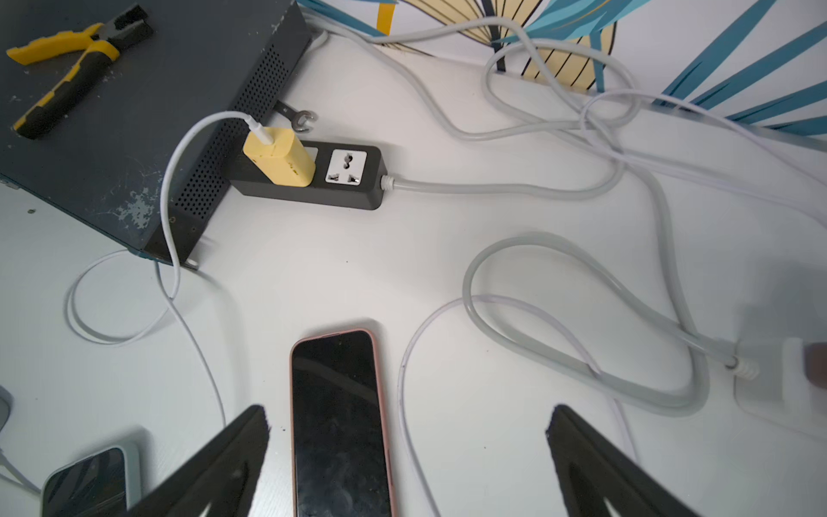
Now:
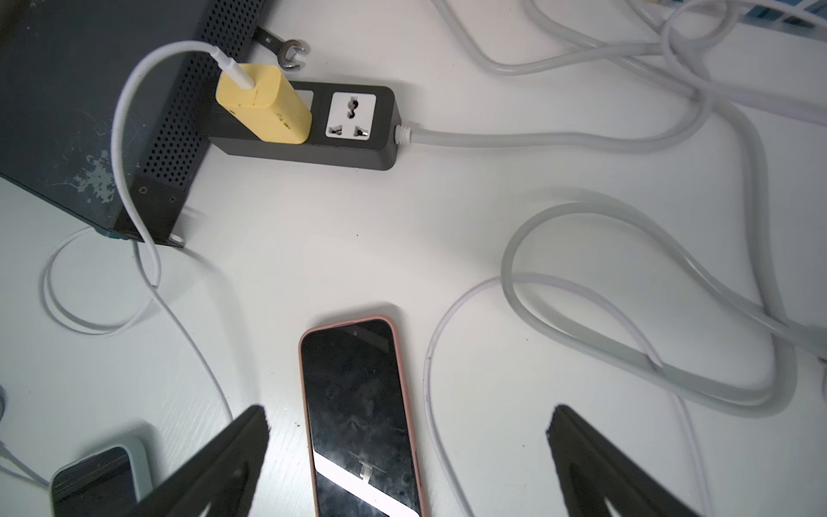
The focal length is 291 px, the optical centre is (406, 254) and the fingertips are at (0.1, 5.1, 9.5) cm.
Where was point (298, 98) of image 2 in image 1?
[306, 153]
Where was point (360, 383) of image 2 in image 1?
[341, 387]
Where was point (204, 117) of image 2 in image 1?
[230, 165]
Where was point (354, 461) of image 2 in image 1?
[332, 460]
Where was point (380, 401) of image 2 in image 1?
[358, 404]
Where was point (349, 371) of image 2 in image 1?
[332, 377]
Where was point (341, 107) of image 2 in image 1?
[339, 160]
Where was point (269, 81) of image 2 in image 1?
[285, 139]
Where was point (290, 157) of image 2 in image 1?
[295, 197]
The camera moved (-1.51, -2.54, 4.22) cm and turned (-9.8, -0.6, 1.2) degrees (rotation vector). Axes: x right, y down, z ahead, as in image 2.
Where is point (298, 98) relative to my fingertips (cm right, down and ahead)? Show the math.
In image 1: (306, 153)
Lens distortion: small
Without the rotation = (306, 153) rotated by (9.8, 0.6, -1.2) degrees = (299, 96)
Parallax in y = 96 - 98 = -2 px, too small to triangulate
Depth by eye ≈ 19.7 cm
Right of the camera ≈ -7.3 cm
Down from the camera ≈ -9.8 cm
Offset = (right, down, depth) - fingertips = (-7.3, -9.8, 19.7) - (0.1, 5.1, 9.5) = (-7.4, -14.9, 10.2) cm
Between the fingers? no
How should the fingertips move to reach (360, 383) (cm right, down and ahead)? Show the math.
In image 1: (341, 387)
Lens distortion: small
Without the rotation = (341, 387) rotated by (9.8, 0.6, -1.2) degrees = (350, 332)
Parallax in y = 332 - 383 = -51 px
Pixels from centre = 332 - 254 = 78 px
Depth = (focal length × move down - pixels from centre × move ahead) / parallax = (291 × (-2.54) - 78 × 4.22) / (-51) = (-739.14 - 329.16) / (-51) = -1068.3 / (-51) = 20.9 cm
Right of the camera ≈ -3.3 cm
Down from the camera ≈ 8.7 cm
Offset = (right, down, depth) - fingertips = (-3.3, 8.7, 20.9) - (0.1, 5.1, 9.5) = (-3.4, 3.6, 11.4) cm
Between the fingers? no
